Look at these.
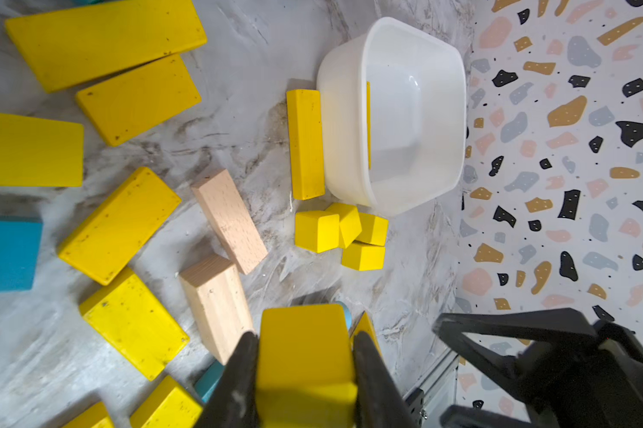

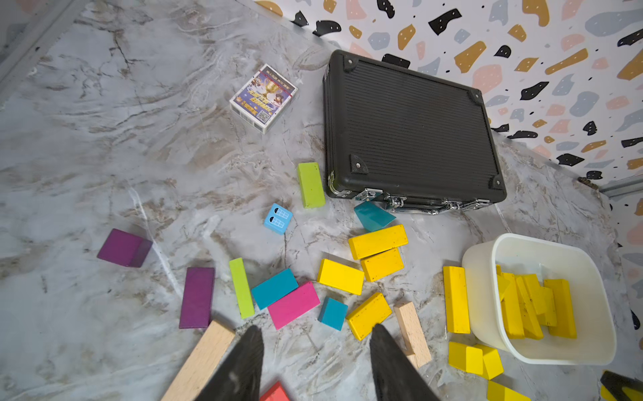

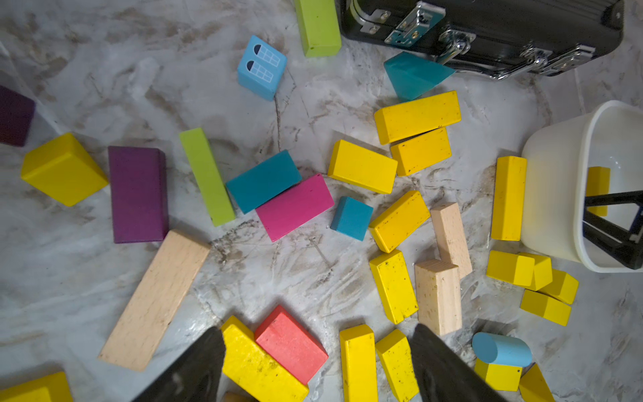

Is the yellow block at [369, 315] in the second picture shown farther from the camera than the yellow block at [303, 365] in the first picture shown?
yes
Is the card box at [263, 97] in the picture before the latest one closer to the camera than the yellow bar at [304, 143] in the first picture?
no
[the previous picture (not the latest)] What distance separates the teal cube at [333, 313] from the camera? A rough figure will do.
approx. 0.28 m
